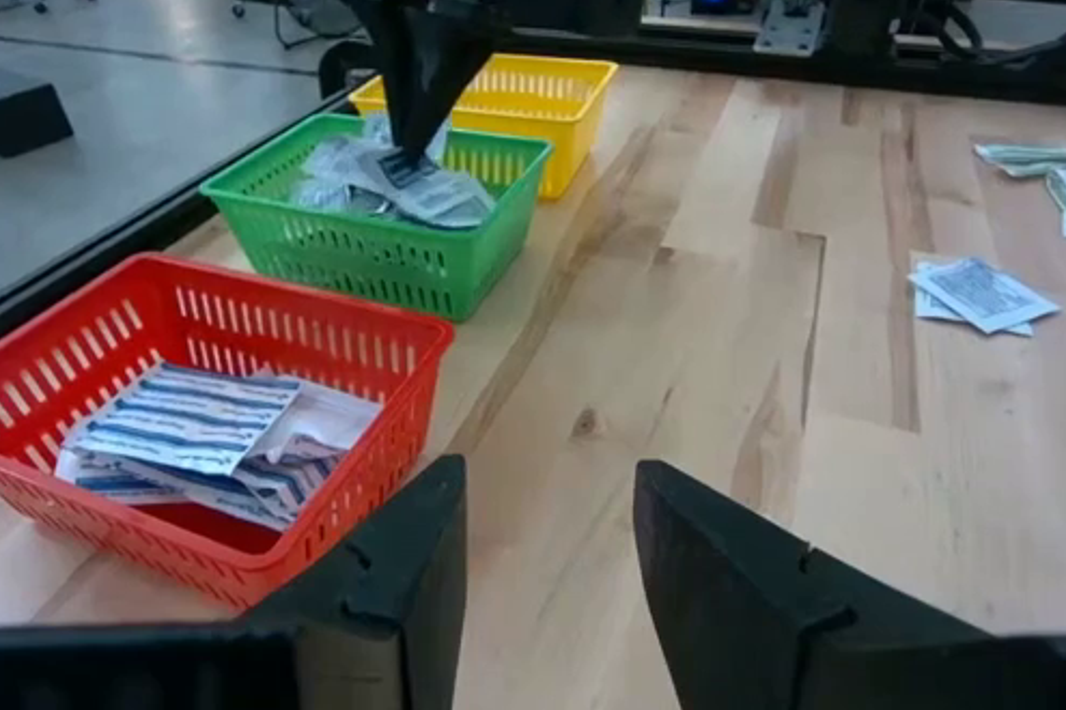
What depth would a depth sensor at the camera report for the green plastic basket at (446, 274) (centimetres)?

Close to 32.2 cm.

